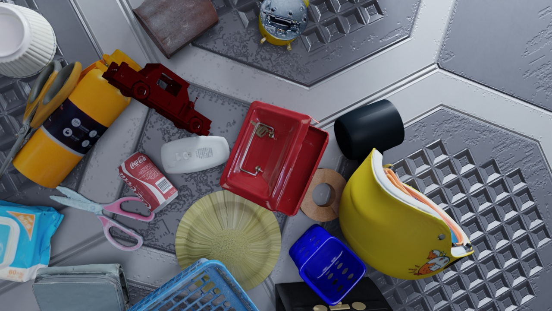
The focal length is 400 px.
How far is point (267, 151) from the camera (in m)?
0.591
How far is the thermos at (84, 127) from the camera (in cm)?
62.0
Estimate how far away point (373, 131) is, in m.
0.654
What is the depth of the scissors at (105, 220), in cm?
65.6
